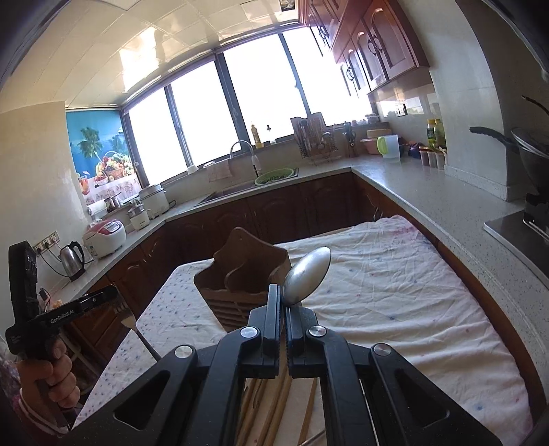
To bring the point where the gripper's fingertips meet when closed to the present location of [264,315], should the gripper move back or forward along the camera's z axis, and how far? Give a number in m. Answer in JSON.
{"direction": "back", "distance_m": 0.034}

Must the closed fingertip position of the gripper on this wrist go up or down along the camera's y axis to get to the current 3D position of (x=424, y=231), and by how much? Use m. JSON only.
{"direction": "up", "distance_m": 0.049}

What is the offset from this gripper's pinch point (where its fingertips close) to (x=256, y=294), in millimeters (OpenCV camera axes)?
(-32, 44, 150)

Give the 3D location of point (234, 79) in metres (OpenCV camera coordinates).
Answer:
(-0.437, -1.544, 1.646)

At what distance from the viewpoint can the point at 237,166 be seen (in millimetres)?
1817

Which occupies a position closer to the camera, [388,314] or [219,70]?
[388,314]

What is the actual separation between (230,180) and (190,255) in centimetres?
76.5

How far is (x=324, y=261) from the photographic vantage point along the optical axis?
0.109 meters

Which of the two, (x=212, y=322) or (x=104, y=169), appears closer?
(x=212, y=322)

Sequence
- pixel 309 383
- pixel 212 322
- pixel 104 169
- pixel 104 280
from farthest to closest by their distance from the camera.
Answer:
pixel 104 169 > pixel 104 280 > pixel 212 322 > pixel 309 383

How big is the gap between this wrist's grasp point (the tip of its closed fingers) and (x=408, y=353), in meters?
0.241

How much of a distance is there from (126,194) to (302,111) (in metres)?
2.013

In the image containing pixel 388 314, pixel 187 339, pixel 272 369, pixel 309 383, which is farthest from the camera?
pixel 187 339

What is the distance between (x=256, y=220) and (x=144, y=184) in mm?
1689

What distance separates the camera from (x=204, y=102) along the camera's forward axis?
5.785 feet

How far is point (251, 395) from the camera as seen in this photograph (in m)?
0.238

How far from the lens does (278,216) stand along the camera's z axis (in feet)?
4.650

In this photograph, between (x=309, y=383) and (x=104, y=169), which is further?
(x=104, y=169)

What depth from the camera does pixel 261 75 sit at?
1.617m

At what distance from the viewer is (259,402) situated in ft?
0.737

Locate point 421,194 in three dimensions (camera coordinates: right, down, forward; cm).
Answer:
(45.4, -13.3, 55.6)

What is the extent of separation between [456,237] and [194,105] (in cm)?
236.1

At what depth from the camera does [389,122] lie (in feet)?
4.859

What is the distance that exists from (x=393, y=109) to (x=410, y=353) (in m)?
1.779

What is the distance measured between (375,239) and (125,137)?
273.4cm

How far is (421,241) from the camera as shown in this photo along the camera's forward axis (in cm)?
43.6

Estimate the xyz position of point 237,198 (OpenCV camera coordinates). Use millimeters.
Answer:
(-275, -251, 1388)
